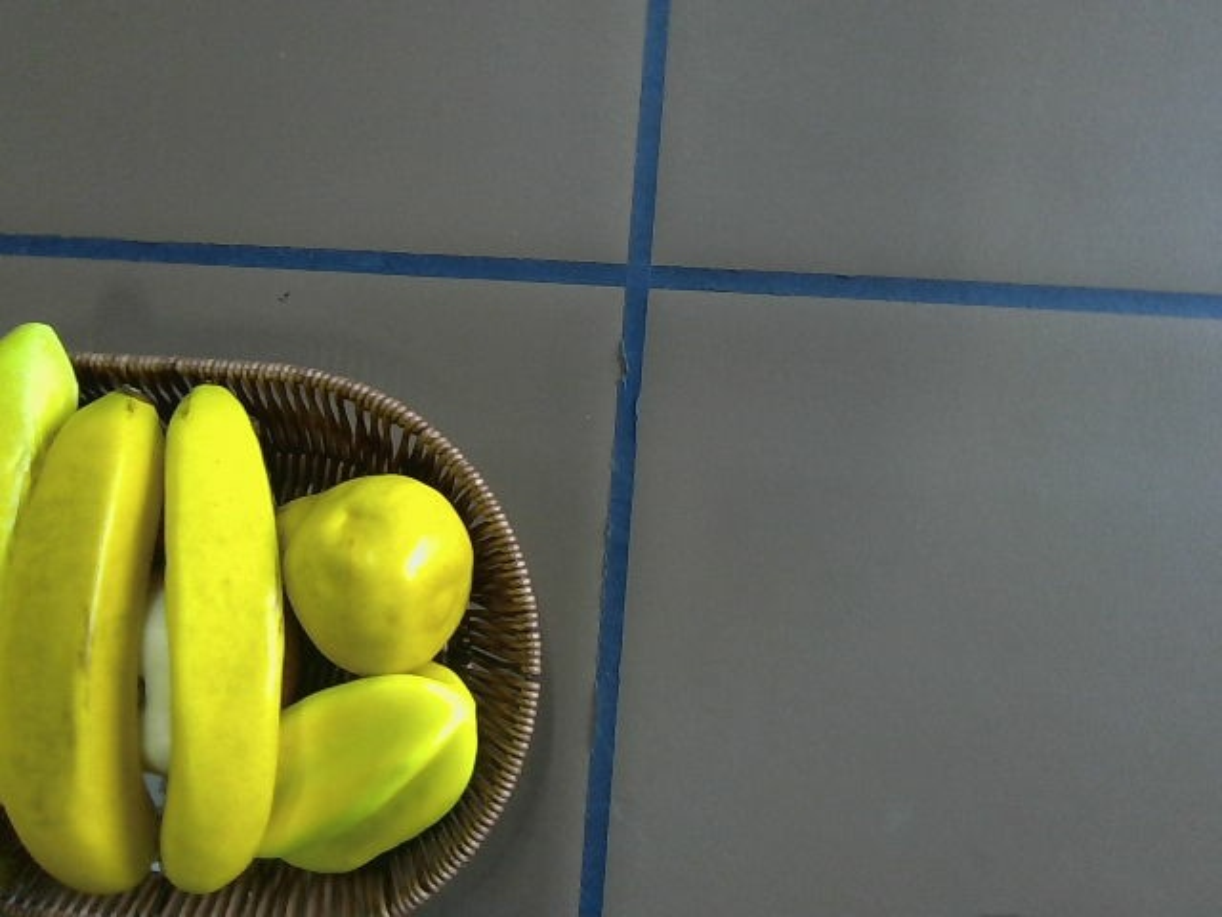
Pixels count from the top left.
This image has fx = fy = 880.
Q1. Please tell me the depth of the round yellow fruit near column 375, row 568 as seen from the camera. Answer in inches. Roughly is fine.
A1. 12 inches.

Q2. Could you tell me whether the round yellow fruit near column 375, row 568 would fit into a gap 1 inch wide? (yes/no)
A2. No.

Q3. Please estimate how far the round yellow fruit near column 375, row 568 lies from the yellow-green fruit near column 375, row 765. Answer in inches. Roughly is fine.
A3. 3 inches.

